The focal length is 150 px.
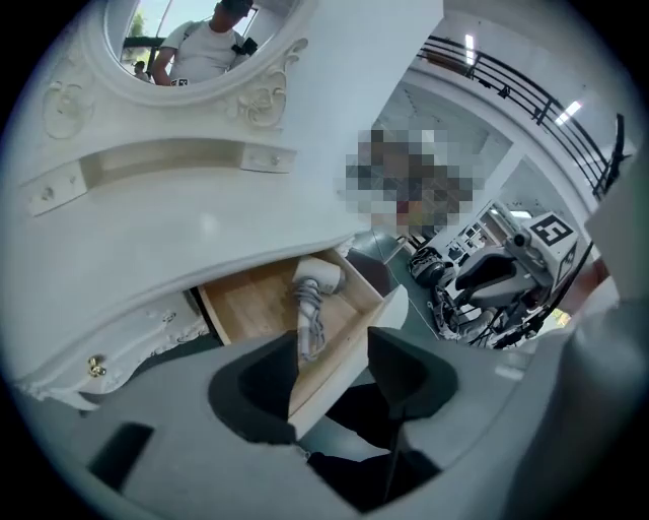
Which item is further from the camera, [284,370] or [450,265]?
[450,265]

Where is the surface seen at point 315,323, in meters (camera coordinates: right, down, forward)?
(-0.021, 0.116, 0.260)

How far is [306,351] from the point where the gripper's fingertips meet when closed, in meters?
0.150

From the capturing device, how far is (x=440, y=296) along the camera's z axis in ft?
6.013

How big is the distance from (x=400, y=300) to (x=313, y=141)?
692 millimetres

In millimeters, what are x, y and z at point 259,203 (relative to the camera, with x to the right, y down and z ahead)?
(-142, -115, 293)

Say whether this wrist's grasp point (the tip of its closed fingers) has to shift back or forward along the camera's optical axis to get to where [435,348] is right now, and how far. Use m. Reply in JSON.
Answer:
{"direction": "back", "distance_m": 0.060}

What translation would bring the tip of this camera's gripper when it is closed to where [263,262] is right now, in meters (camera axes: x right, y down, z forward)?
(-0.104, -0.048, 0.109)

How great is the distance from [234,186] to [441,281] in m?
2.599

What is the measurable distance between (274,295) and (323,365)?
17.9 cm

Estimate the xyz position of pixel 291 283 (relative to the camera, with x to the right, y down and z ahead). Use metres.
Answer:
(-0.087, 0.061, 0.364)

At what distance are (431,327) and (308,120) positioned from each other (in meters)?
2.196

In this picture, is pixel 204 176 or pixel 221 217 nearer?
pixel 221 217

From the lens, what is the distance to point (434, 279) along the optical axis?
1.955 meters

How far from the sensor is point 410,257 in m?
2.315

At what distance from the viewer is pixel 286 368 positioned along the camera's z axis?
7.1cm

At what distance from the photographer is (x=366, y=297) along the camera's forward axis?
376 mm

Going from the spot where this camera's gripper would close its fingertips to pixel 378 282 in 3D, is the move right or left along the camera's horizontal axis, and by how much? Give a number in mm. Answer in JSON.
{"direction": "right", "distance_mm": 311}

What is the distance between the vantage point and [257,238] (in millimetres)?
231

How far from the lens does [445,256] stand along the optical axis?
2.205 m

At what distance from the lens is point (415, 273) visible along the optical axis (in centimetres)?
199.2

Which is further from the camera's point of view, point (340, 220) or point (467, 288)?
point (340, 220)

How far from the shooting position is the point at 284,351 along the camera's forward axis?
7.1 cm

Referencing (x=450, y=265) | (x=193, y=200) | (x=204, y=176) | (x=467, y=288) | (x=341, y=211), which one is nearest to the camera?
(x=467, y=288)

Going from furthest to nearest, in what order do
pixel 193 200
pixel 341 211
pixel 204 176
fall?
pixel 341 211, pixel 204 176, pixel 193 200

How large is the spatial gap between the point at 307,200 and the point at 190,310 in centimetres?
36.0

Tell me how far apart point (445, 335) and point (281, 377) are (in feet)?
7.162
